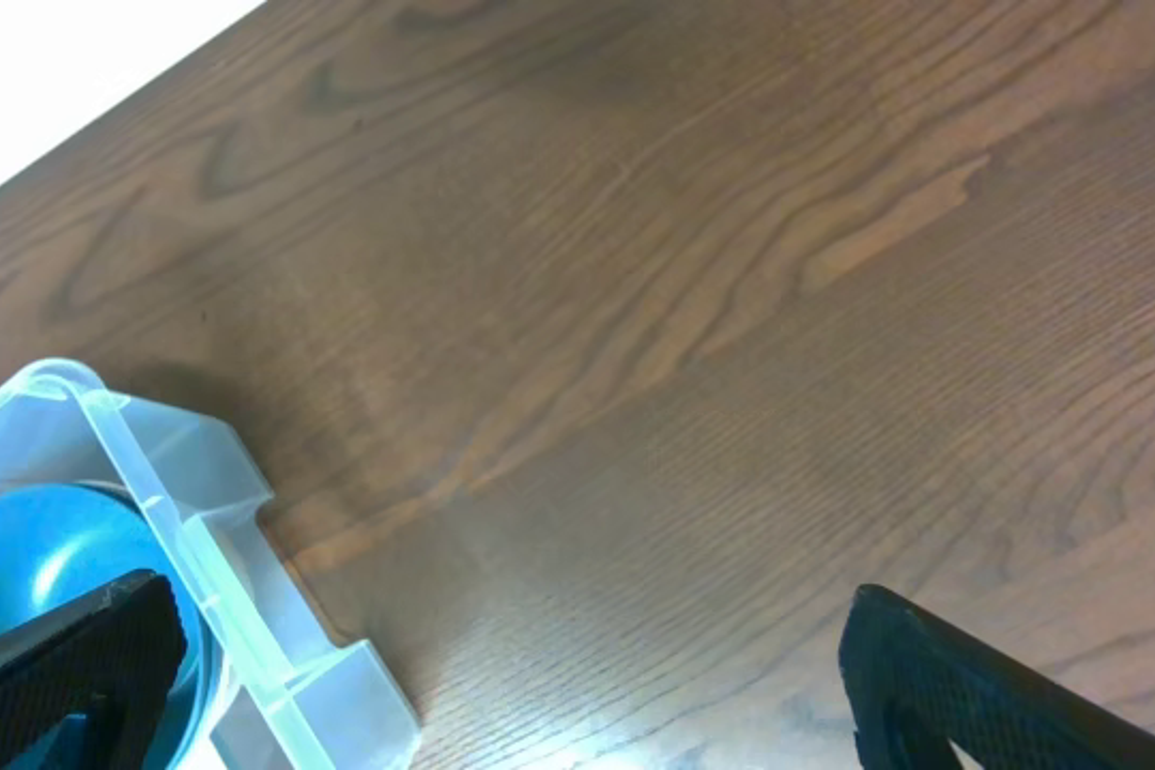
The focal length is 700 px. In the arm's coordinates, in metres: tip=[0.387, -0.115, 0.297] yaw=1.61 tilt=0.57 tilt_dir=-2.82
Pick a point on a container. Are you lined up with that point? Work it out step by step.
Container: at (309, 709)
Spot straight below the gripper: (597, 507)
Offset right in the image: about -0.126 m
Offset up in the image: about -0.087 m
Image right, in the arm's axes = (cos(yaw), sin(yaw)) = (cos(1.61), sin(1.61)) = (-0.039, 0.999)
Image up, in the arm's axes = (-sin(yaw), cos(yaw)) = (-0.999, -0.039)
Move = offset right * image right + offset up * image up = -0.126 * (-0.039, 0.999) + (-0.087) * (-0.999, -0.039) = (0.092, -0.122) m
Goal = tip + move = (0.387, -0.115) + (0.092, -0.122) = (0.479, -0.237) m
Length of the move = sqrt(0.092^2 + (-0.122)^2) = 0.153 m
Lined up (within 0.02 m)? 0.153 >= 0.02, so no
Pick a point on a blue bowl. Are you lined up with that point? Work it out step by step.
Blue bowl: at (52, 537)
Spot straight below the gripper: (597, 507)
Offset right in the image: about -0.304 m
Offset up in the image: about -0.020 m
Image right, in the arm's axes = (cos(yaw), sin(yaw)) = (cos(1.61), sin(1.61)) = (-0.039, 0.999)
Image up, in the arm's axes = (-sin(yaw), cos(yaw)) = (-0.999, -0.039)
Move = offset right * image right + offset up * image up = -0.304 * (-0.039, 0.999) + (-0.020) * (-0.999, -0.039) = (0.032, -0.303) m
Goal = tip + move = (0.387, -0.115) + (0.032, -0.303) = (0.419, -0.418) m
Length of the move = sqrt(0.032^2 + (-0.303)^2) = 0.305 m
Lined up (within 0.02 m)? 0.305 >= 0.02, so no
